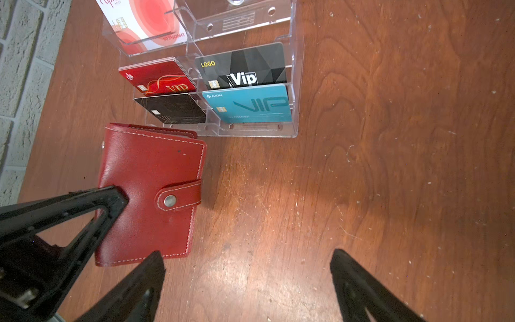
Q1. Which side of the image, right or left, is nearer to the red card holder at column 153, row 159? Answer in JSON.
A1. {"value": "left"}

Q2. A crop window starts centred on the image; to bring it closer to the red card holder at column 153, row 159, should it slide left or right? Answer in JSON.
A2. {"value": "left"}

